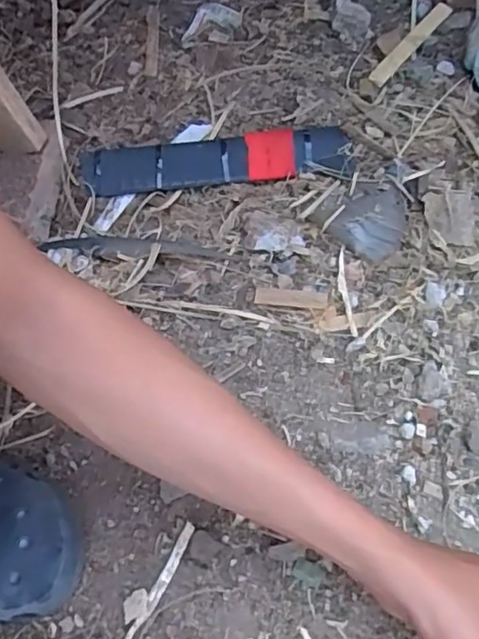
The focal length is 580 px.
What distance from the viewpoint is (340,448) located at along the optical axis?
0.475m

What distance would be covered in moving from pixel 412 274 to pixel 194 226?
0.759 ft

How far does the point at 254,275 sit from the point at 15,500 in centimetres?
28.0

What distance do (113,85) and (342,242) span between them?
40.6 cm

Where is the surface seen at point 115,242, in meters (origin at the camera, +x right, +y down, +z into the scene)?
(-0.127, -0.080, 0.599)

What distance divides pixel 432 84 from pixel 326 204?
253mm

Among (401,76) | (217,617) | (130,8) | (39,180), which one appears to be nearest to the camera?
(217,617)

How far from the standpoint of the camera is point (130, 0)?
0.860 meters

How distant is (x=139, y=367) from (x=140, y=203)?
338 mm

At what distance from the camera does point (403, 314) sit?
0.532 m

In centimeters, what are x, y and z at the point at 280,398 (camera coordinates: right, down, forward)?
(3.6, 6.8, 51.3)

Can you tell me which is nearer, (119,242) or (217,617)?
(217,617)

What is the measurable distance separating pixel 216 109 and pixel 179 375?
1.540ft

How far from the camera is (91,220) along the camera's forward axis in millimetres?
639

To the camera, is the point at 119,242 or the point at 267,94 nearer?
the point at 119,242

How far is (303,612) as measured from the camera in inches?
16.84

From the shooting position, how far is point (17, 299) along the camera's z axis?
32.0 cm

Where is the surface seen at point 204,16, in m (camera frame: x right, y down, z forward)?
(-0.050, -0.435, 0.811)

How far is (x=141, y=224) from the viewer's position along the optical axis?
0.624m

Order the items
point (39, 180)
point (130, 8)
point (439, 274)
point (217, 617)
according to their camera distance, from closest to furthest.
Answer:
point (217, 617)
point (439, 274)
point (39, 180)
point (130, 8)

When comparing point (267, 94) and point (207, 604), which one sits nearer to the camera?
point (207, 604)

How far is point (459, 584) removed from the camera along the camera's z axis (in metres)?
0.353

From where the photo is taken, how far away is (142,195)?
642 mm
